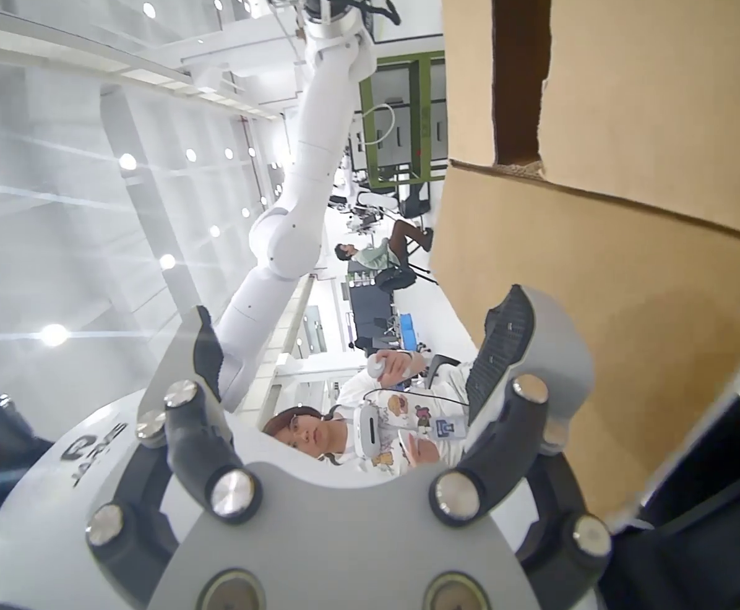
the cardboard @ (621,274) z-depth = 11 cm
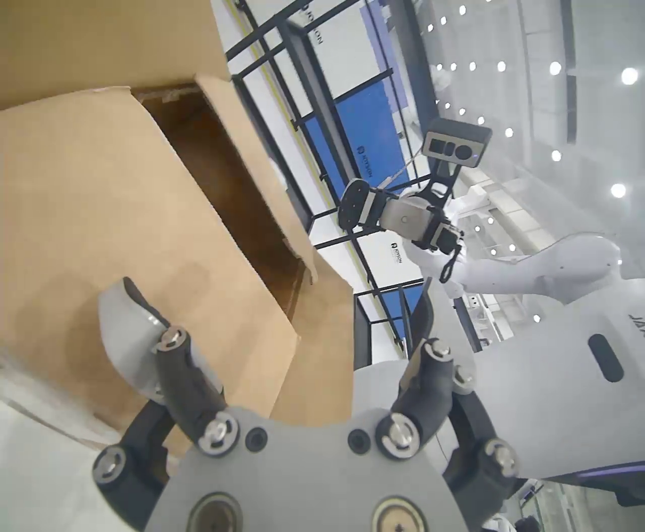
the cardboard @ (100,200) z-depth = 11 cm
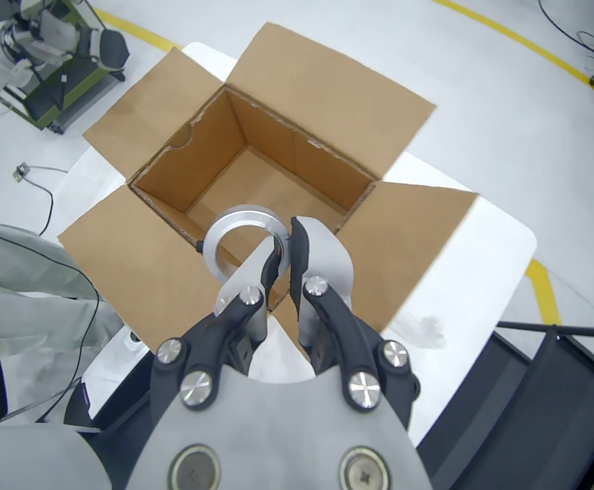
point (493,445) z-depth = 49 cm
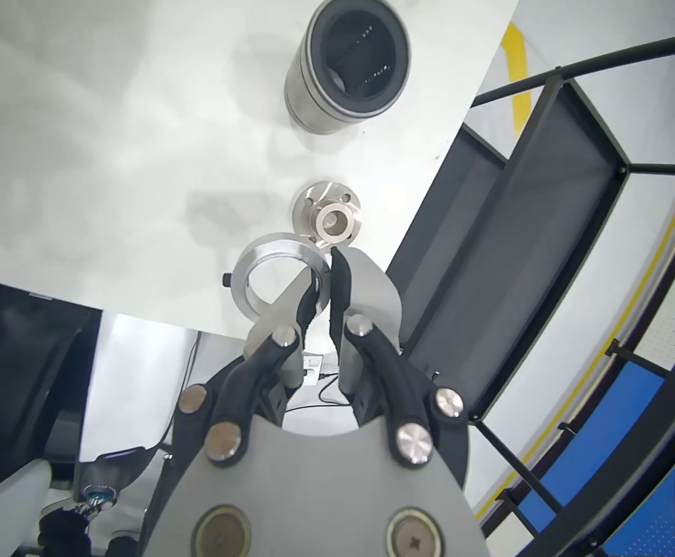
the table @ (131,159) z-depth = 16 cm
